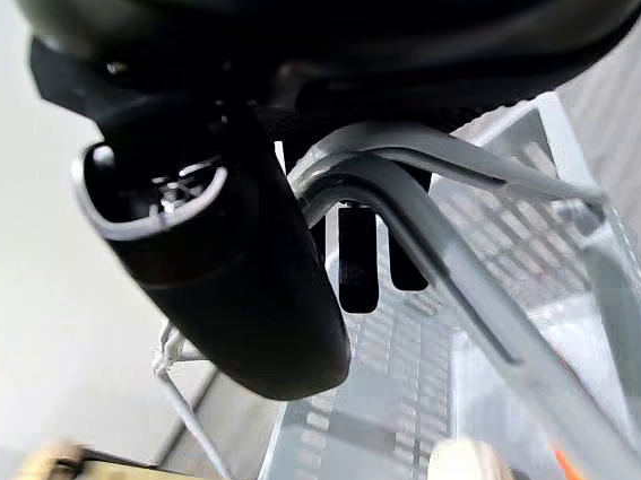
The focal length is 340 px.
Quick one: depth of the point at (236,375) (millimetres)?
Maybe 76 millimetres.

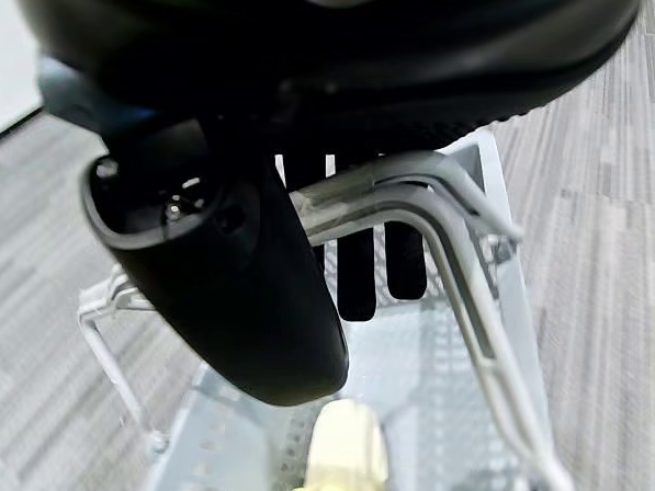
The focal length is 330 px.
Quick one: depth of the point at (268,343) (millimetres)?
Maybe 67 millimetres.

